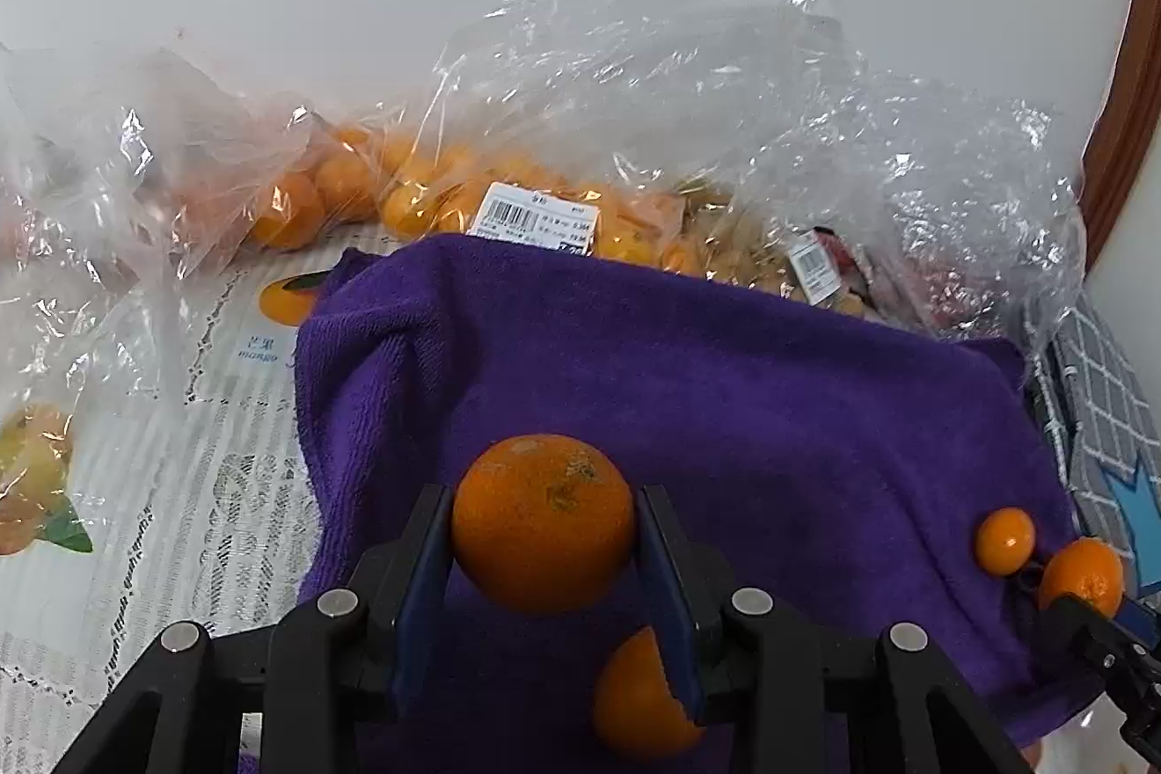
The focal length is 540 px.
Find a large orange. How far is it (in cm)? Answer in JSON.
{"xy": [543, 511], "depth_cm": 10.5}
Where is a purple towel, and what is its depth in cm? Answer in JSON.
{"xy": [842, 456], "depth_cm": 21.1}
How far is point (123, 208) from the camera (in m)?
0.166
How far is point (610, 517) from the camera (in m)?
0.107
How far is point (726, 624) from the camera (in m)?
0.073
